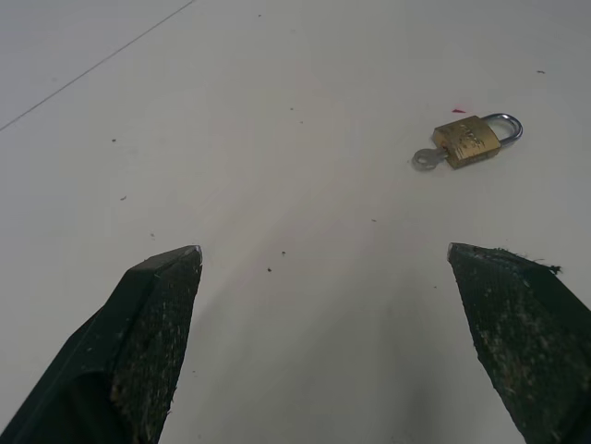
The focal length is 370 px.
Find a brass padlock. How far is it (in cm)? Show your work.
Position in the image: (466, 141)
Opposite edges: (413, 158), (521, 124)
Apparent size = √((521 − 413)² + (158 − 124)²) = 113 px
True size ≈ 5.7 cm
Depth = focal length × true size / apparent size = 370 × 5.7 / 113 = 18.7 cm
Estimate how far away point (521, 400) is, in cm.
7.1
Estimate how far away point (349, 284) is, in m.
0.15
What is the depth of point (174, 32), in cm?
25.3
